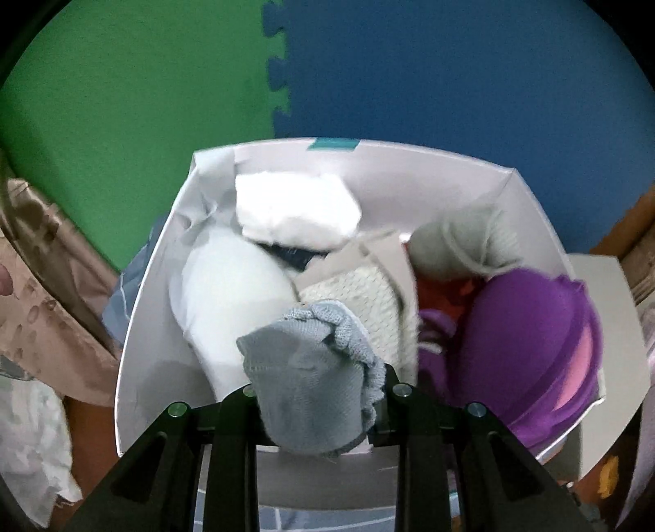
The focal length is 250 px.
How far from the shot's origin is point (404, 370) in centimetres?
14.1

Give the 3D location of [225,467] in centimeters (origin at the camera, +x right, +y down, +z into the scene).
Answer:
(-2.5, 4.8, 4.7)

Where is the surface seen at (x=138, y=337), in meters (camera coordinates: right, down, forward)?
(-0.097, 0.031, 0.102)

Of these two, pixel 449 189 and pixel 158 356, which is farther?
pixel 449 189

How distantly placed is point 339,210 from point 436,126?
228mm

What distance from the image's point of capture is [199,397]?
0.152m

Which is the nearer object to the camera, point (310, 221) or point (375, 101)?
point (310, 221)

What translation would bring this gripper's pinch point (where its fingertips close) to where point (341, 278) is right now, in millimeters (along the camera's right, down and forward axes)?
(10, -34, 17)

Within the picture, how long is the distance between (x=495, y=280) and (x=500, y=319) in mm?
28

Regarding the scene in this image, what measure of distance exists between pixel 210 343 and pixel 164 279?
47 millimetres

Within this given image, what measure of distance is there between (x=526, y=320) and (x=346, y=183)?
0.572 ft

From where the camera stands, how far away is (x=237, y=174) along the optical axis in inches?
7.58

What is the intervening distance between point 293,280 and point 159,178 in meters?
0.320

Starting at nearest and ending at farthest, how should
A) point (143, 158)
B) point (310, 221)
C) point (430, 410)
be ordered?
point (430, 410) → point (310, 221) → point (143, 158)

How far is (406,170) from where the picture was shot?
195mm

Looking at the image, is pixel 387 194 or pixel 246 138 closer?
pixel 387 194

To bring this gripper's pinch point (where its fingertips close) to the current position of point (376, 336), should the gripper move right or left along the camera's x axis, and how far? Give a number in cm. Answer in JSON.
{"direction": "right", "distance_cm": 2.9}

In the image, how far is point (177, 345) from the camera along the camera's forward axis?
0.136m

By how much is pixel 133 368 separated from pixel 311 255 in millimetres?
138

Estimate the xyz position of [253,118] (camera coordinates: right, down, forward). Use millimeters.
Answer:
(-92, -202, 265)

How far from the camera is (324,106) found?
254 mm

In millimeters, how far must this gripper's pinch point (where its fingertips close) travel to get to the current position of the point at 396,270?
58

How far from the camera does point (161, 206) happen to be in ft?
1.169

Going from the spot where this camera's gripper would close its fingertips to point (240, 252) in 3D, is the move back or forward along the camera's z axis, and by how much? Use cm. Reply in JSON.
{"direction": "forward", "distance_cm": 2.7}

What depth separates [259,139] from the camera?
0.955 ft

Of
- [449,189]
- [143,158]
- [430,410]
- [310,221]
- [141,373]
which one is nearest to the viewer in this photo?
[430,410]

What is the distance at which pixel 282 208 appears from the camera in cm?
16.2
